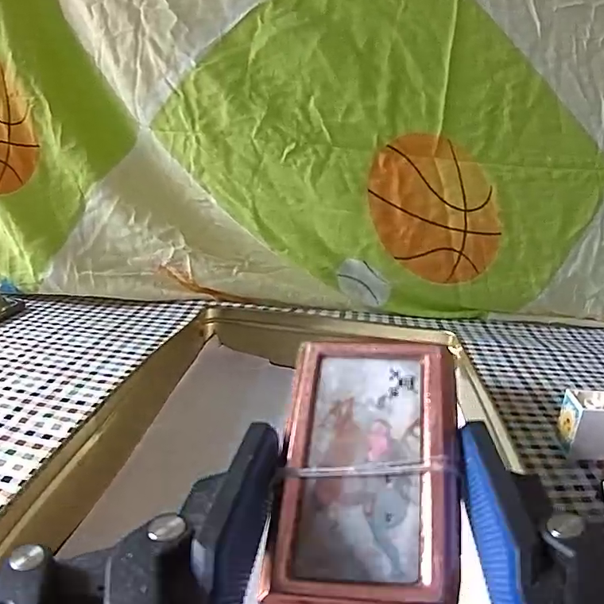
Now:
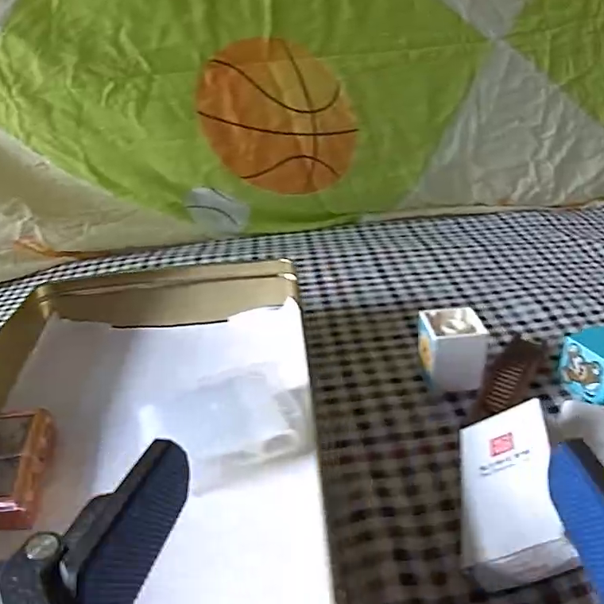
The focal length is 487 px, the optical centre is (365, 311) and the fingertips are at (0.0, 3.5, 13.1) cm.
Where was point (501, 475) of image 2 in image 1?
out of view
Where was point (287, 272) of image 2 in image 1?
[451, 344]
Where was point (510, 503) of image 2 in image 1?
out of view
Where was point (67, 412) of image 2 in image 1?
[221, 429]
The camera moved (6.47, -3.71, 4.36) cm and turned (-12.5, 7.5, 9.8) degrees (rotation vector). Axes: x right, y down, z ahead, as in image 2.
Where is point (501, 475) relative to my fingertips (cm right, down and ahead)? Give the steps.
Same point in image 1: out of view, so can't triangulate
Depth ~ 18.6 cm
Right of the camera ~ 5.6 cm
Down from the camera ~ 6.7 cm
Offset = (right, down, depth) - fingertips = (5.6, 6.7, 18.6) - (0.0, 3.5, 13.1) = (5.6, 3.2, 5.5) cm
Between the fingers? no
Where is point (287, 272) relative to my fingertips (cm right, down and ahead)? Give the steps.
Same point in image 1: (451, 344)
Lens distortion: small
Corrected for the turn = (451, 344) rotated by (12.5, -7.5, -9.8) degrees = (382, 228)
Disparity in x = 382 - 287 = 95 px
Pixels from centre = 382 - 365 = 17 px
Depth = (focal length * move right - pixels from centre * move ahead) / disparity = (487 * 6.47 - 17 * 4.36) / 95 = (3150.89 - 74.12) / 95 = 3076.77 / 95 = 32.4 cm
Right of the camera ~ -5.3 cm
Down from the camera ~ -2.7 cm
Offset = (right, down, depth) - fingertips = (-5.3, -2.7, 32.4) - (0.0, 3.5, 13.1) = (-5.3, -6.2, 19.3) cm
Between the fingers? no
